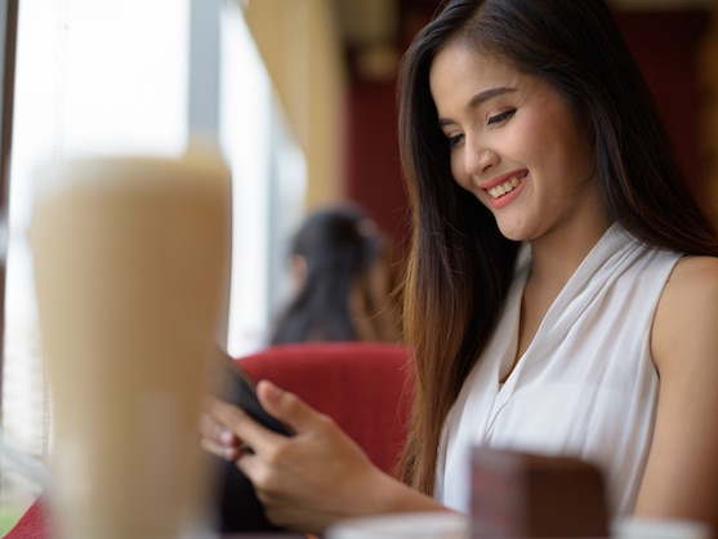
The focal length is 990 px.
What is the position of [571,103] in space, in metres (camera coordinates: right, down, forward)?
(0.27, -0.21, 1.24)

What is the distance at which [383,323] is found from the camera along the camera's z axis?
3.09 metres

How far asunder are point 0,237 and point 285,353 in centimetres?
56

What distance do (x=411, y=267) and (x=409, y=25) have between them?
6.06 meters

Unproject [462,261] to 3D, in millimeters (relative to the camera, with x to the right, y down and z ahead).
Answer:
(147, -12, 1404)

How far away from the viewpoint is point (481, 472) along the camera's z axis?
1.53 feet

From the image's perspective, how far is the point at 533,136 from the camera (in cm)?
122

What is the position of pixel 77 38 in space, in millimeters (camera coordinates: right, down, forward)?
(-466, -384, 1648)

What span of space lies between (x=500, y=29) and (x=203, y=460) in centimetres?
92

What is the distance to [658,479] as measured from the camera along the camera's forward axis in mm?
972

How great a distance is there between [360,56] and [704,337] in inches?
272

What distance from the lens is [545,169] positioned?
48.8 inches

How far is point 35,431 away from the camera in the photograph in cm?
132

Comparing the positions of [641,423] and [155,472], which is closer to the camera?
[155,472]

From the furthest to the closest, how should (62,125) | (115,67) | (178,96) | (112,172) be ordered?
(178,96) > (115,67) > (62,125) > (112,172)

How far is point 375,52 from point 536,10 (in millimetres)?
6203

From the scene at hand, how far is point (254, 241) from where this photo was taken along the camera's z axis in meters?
4.92

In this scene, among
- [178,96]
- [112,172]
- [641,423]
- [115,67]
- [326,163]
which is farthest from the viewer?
[326,163]

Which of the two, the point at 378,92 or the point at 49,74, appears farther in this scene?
the point at 378,92

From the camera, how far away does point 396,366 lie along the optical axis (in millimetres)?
1617

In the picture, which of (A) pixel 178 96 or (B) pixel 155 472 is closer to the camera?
(B) pixel 155 472

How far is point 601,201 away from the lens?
1308 millimetres

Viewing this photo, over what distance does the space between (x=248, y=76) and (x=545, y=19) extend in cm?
309
